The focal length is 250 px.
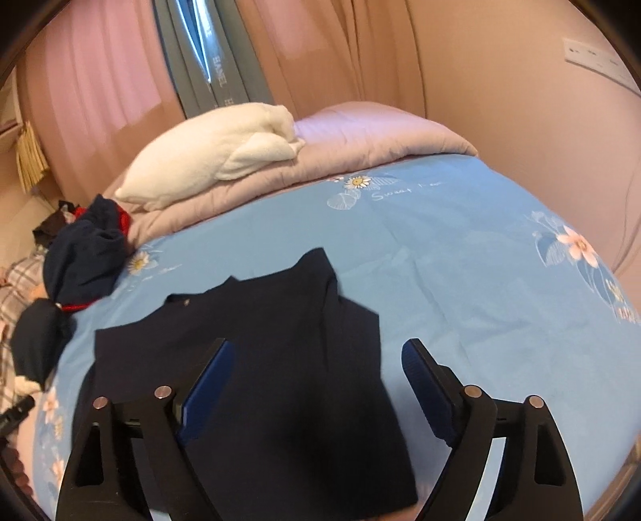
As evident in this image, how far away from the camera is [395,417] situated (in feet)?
0.612

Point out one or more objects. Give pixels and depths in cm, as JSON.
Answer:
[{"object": "white plush blanket", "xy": [216, 156], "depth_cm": 50.2}, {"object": "lilac quilt", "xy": [361, 132], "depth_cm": 60.4}]

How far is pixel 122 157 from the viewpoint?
3.044 feet

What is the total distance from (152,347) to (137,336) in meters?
0.059

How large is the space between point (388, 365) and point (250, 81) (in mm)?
1285

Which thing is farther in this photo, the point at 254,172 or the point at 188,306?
the point at 254,172

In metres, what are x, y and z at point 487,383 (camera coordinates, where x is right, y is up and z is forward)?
(0.172, -0.112, 0.193)

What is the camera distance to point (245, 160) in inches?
20.63

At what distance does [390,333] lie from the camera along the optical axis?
0.268 meters

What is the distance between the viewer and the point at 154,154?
49.9cm

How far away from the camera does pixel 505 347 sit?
0.693 feet

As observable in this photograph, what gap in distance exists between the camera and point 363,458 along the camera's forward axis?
167 mm

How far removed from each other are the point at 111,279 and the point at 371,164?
0.742 metres

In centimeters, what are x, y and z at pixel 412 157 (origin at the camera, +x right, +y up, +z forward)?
(24.9, 31.8, 58.1)

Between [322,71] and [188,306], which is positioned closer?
[188,306]

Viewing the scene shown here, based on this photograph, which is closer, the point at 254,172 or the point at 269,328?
the point at 269,328

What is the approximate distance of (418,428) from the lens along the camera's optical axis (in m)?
0.187

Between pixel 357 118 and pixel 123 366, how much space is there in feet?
3.031
